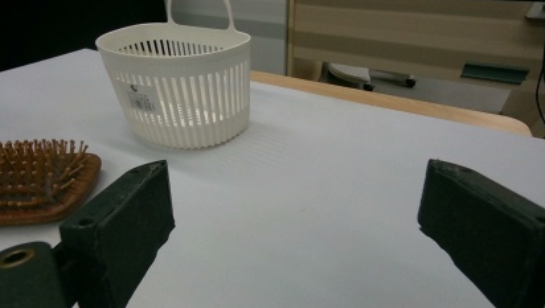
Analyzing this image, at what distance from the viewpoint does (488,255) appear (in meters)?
0.07

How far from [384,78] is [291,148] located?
188.5cm

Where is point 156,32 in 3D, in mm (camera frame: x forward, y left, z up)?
(345, 140, 147)

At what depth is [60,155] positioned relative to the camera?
0.25m

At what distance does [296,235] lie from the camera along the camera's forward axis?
212 mm

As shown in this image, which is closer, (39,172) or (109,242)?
(109,242)

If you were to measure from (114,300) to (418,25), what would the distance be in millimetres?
1415

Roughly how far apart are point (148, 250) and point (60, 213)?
0.601 ft

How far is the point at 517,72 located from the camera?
1129 mm

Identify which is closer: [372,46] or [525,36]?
[525,36]

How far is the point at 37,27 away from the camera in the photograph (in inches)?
47.33

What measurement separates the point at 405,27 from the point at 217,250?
1.32 meters

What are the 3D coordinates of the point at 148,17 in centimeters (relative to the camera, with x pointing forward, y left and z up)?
(143.1, 62.1, 68.5)

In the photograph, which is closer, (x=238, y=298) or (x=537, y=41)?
(x=238, y=298)

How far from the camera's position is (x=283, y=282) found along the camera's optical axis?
0.18 m

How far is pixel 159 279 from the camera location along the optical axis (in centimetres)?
18.3

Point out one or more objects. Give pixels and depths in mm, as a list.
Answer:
- basket (177, 89): 255 mm

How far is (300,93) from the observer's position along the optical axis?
1.389 ft
